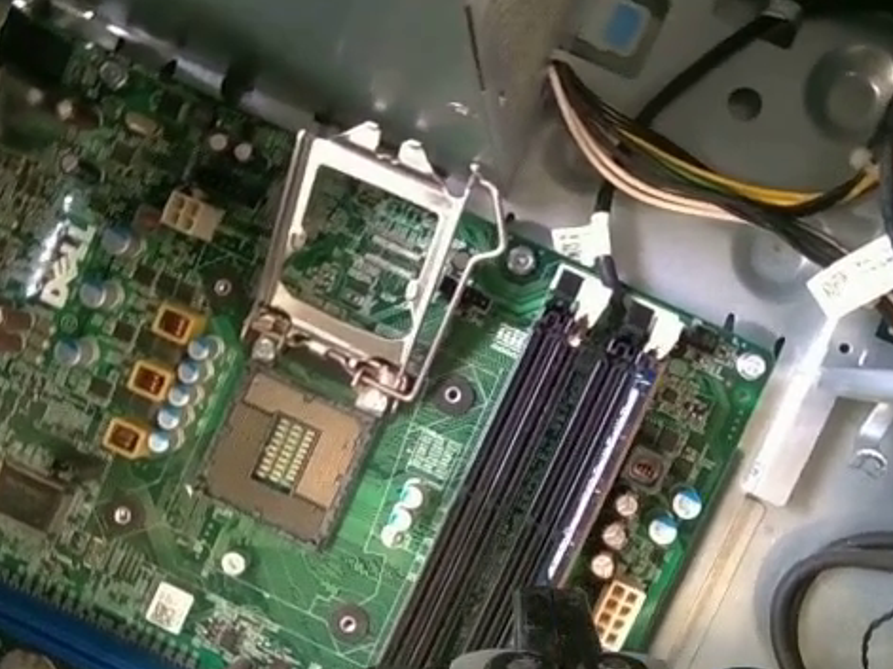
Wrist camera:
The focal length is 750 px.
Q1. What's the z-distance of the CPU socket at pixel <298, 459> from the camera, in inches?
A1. 9 in from the camera.

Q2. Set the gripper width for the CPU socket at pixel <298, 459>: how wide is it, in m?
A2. Approximately 0.04 m.

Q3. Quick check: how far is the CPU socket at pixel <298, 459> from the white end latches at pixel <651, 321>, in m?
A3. I get 0.11 m.

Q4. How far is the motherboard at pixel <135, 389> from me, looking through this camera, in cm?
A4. It's about 21 cm away.

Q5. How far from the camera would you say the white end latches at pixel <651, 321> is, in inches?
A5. Somewhere near 8 in.

